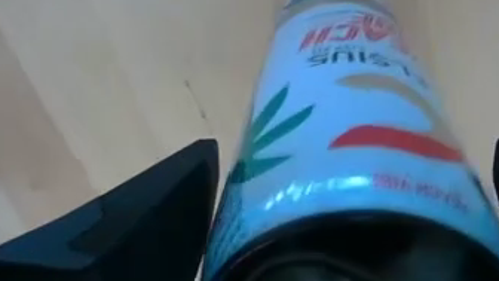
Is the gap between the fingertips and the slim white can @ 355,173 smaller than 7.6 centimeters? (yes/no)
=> yes
